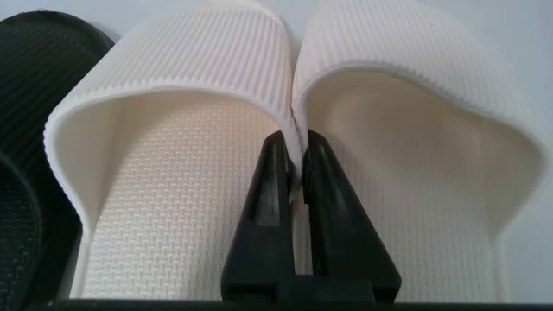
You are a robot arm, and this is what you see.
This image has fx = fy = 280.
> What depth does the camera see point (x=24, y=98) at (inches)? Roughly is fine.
Somewhere near 5in.
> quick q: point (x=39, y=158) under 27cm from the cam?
Yes.
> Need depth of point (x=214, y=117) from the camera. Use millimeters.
Roughly 130mm from the viewpoint.
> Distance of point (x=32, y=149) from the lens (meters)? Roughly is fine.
Maybe 0.11m.
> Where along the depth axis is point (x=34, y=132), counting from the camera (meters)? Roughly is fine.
Point (x=34, y=132) sits about 0.11m away.
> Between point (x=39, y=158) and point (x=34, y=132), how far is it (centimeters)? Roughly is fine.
That's roughly 1cm.
